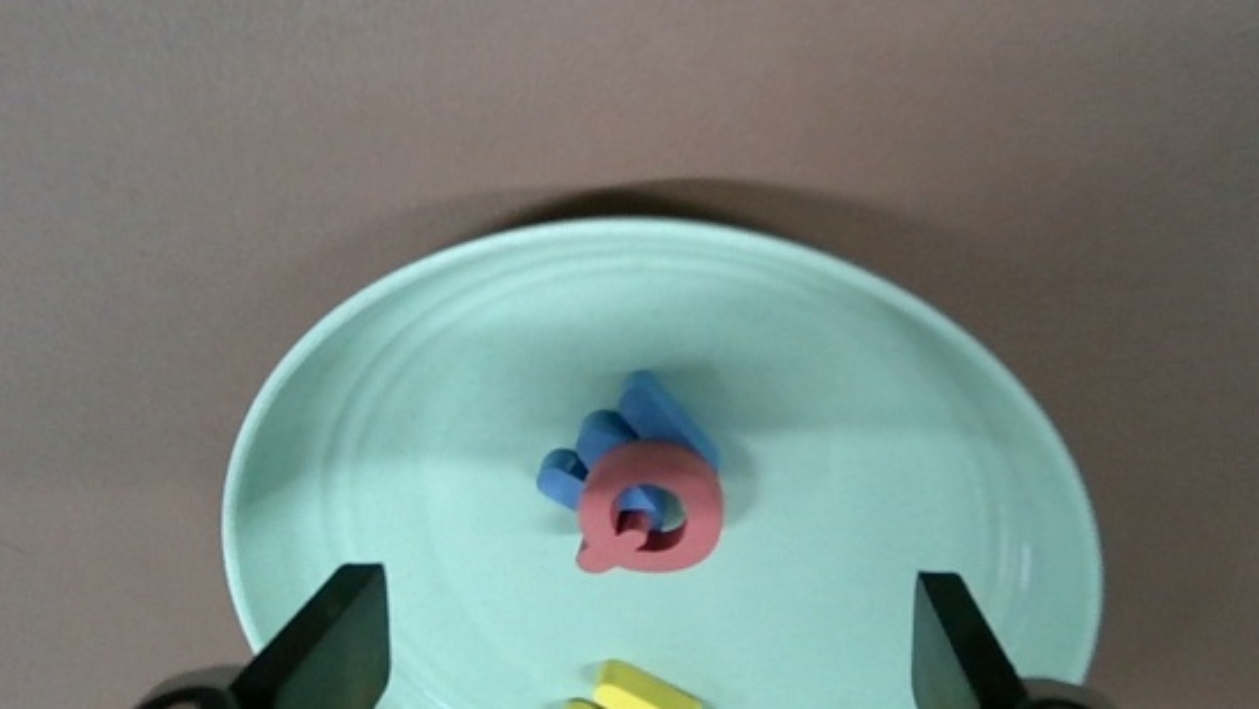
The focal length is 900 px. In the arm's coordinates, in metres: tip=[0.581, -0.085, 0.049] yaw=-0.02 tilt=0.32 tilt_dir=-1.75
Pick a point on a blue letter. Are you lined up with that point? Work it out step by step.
Blue letter: pixel (622, 436)
Where the gripper would land: (670, 497)
Gap right in the picture: about -0.011 m
Gap up in the picture: about 0.010 m
Picture right, in the arm's axes = (cos(yaw), sin(yaw)) = (cos(-0.02), sin(-0.02)) = (1.000, -0.020)
Picture up, in the arm's axes = (-sin(yaw), cos(yaw)) = (0.020, 1.000)
Move = gap right * picture right + gap up * picture up = -0.011 * (1.000, -0.020) + 0.010 * (0.020, 1.000) = (-0.011, 0.010) m
Goal = tip + move = (0.581, -0.085) + (-0.011, 0.010) = (0.570, -0.075) m
Length of the move = sqrt((-0.011)^2 + 0.010^2) = 0.015 m
Lined up (within 0.02 m)? 0.015 < 0.02, so yes
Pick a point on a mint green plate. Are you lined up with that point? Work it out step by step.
Mint green plate: pixel (864, 477)
Where the gripper would land: (670, 497)
Gap right in the picture: about 0.044 m
Gap up in the picture: about -0.007 m (measured in the arm's xy plane; from this camera angle, the point appears above the landing spot)
Picture right, in the arm's axes = (cos(yaw), sin(yaw)) = (cos(-0.02), sin(-0.02)) = (1.000, -0.020)
Picture up, in the arm's axes = (-sin(yaw), cos(yaw)) = (0.020, 1.000)
Move = gap right * picture right + gap up * picture up = 0.044 * (1.000, -0.020) + (-0.007) * (0.020, 1.000) = (0.044, -0.008) m
Goal = tip + move = (0.581, -0.085) + (0.044, -0.008) = (0.625, -0.093) m
Length of the move = sqrt(0.044^2 + (-0.008)^2) = 0.045 m
Lined up (within 0.02 m)? 0.045 >= 0.02, so no
